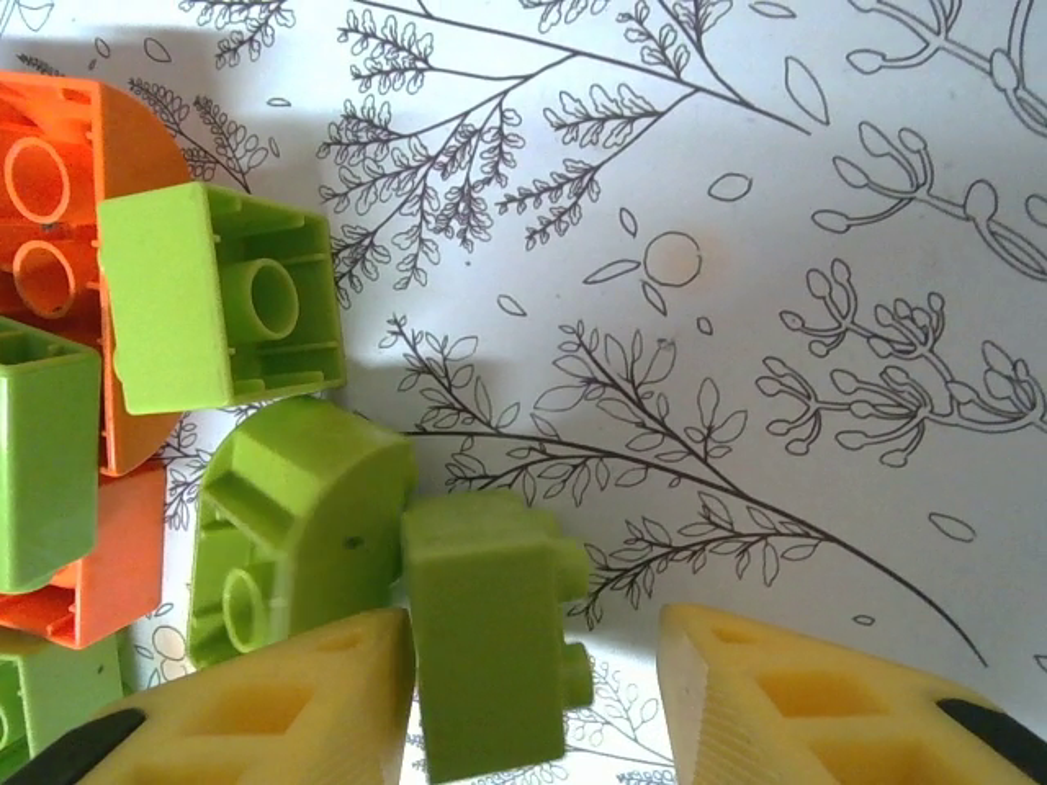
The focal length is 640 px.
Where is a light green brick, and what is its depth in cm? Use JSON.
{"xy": [485, 638], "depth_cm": 8.2}
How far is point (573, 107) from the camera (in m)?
0.104
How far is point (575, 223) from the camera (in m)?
0.106
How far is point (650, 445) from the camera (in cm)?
10.6
